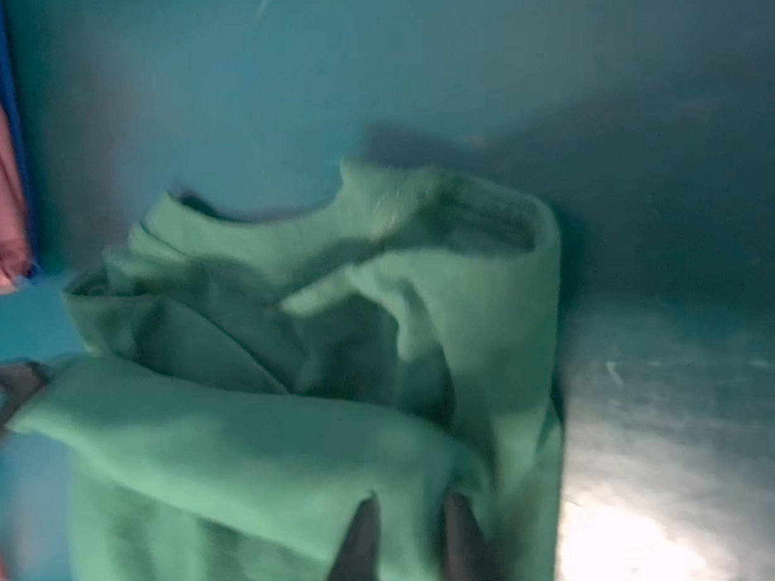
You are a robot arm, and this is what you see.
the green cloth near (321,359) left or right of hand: left
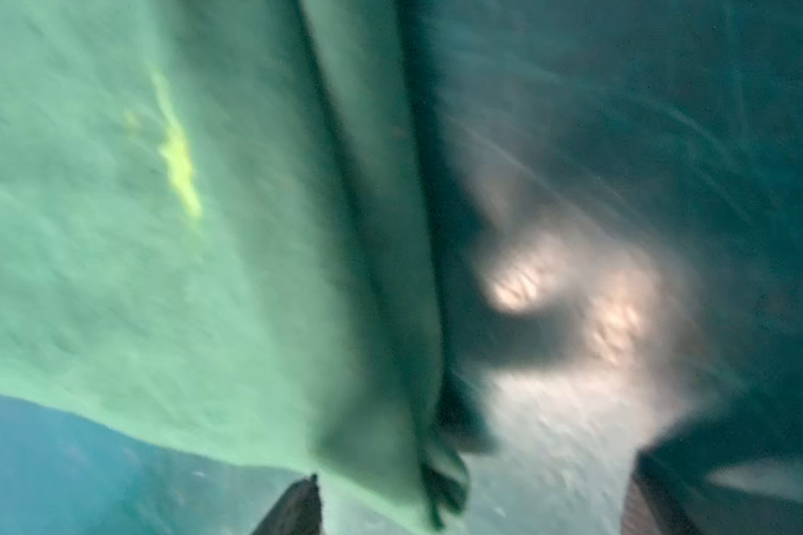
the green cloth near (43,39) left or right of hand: left
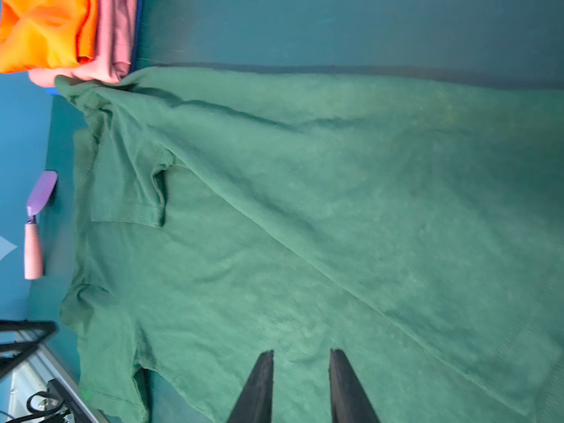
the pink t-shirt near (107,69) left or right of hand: left
